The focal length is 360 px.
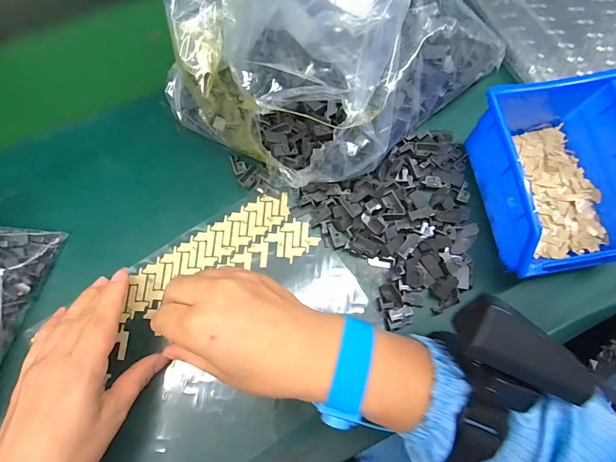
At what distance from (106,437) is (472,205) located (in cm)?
32.5

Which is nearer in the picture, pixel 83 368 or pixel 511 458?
pixel 511 458

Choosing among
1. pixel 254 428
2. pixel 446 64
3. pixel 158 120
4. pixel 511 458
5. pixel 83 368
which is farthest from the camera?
pixel 158 120

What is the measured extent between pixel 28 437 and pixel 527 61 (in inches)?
18.98

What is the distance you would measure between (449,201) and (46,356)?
32.0 centimetres

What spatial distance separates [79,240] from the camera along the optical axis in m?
0.318

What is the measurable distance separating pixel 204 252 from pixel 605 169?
33.8 cm

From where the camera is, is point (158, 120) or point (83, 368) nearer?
point (83, 368)

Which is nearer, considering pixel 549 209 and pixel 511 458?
pixel 511 458

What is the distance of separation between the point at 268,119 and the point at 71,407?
0.245 m

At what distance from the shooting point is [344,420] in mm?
204

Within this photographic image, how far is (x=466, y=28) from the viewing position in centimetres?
29.9

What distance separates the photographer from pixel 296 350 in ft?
0.663

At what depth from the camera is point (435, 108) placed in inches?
12.58

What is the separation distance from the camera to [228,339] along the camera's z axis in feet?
0.648

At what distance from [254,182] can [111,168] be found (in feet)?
0.437

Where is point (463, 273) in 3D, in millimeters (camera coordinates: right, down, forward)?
(127, 35, 293)

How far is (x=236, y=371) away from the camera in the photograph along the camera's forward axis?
0.653 feet

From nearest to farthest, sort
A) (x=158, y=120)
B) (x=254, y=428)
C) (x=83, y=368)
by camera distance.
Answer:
1. (x=83, y=368)
2. (x=254, y=428)
3. (x=158, y=120)

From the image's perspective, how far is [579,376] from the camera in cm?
18.9

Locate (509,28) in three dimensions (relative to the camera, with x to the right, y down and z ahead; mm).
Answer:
(196, -197, 349)

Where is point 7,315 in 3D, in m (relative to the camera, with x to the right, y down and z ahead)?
(-0.238, 0.067, 0.283)

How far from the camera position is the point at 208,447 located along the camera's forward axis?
278mm
